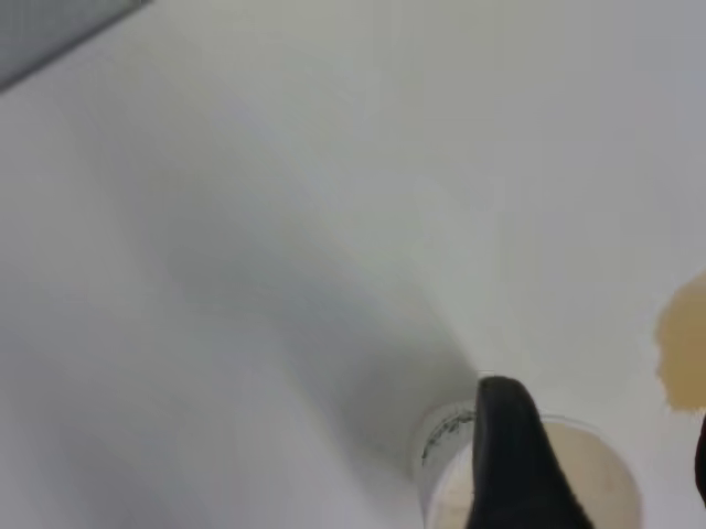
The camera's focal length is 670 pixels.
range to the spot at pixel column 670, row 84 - 15.5 in
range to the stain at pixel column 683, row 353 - 15.6 in
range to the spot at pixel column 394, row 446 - 15.5 in
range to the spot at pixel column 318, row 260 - 15.0 in
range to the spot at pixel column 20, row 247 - 14.4 in
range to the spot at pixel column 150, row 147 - 14.5 in
